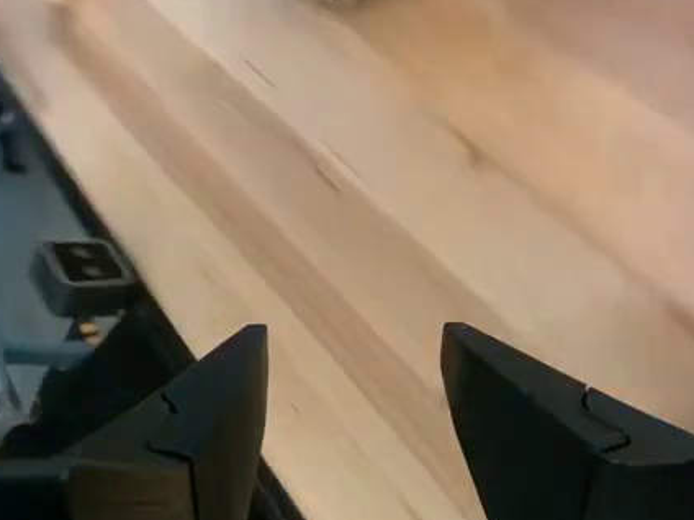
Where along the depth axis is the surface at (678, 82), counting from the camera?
18.4 cm
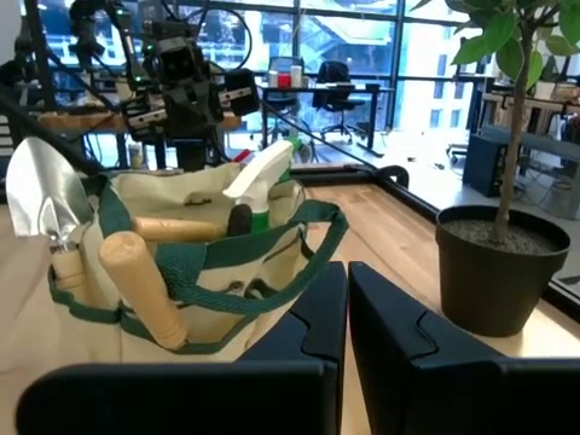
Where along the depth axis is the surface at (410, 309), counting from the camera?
7.5 cm
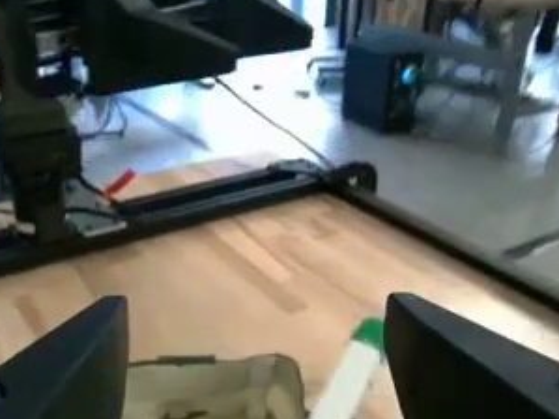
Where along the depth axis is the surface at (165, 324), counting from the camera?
53.7 cm
